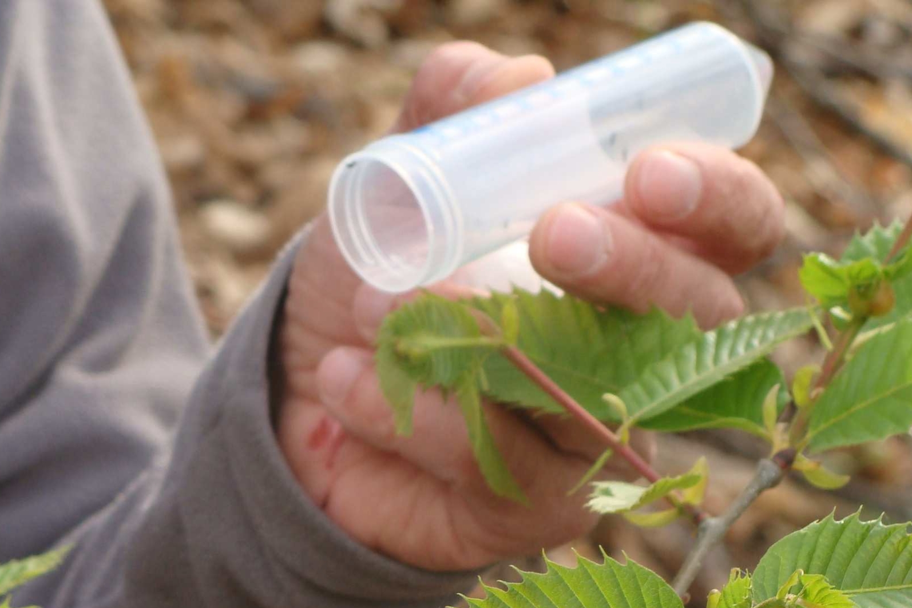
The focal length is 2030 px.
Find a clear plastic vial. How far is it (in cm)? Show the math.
Pixel: (539, 151)
Edges: (337, 239), (767, 55)
Size in the image = √((767 - 337)² + (239 - 55)²) = 468 px
Real size ≈ 9.5 cm
Distance = focal length · real size / size in the image = 2030 · 9.5 / 468 = 41.2 cm
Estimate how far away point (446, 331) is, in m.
0.324
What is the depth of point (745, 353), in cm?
31.1
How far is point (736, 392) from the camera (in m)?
0.317
